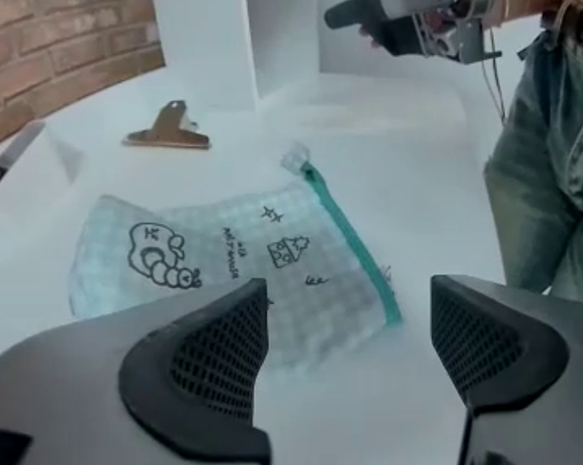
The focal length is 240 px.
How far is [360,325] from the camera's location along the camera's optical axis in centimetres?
14.7

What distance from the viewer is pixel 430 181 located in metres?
0.230

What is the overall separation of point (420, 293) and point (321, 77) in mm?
580

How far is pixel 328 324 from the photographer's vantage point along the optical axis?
147 mm

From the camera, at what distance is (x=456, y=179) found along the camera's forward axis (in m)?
0.225

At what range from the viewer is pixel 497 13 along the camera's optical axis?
124mm

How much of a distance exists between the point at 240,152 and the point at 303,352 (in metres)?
0.249

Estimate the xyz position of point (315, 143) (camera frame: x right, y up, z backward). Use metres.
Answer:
(0.028, 0.114, -0.304)

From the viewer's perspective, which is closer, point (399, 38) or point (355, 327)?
point (355, 327)

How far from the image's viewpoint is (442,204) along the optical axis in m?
0.207

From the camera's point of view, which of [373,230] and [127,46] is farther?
[127,46]

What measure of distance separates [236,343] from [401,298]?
11.8 centimetres

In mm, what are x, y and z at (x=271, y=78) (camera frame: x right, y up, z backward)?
(-66, 383, -550)

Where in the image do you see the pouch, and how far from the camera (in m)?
[227,257], 0.176 m

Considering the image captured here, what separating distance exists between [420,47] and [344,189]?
0.596ft

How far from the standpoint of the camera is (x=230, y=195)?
251 millimetres

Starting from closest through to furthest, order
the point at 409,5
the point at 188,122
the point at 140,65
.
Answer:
1. the point at 409,5
2. the point at 188,122
3. the point at 140,65

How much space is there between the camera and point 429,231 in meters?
0.190
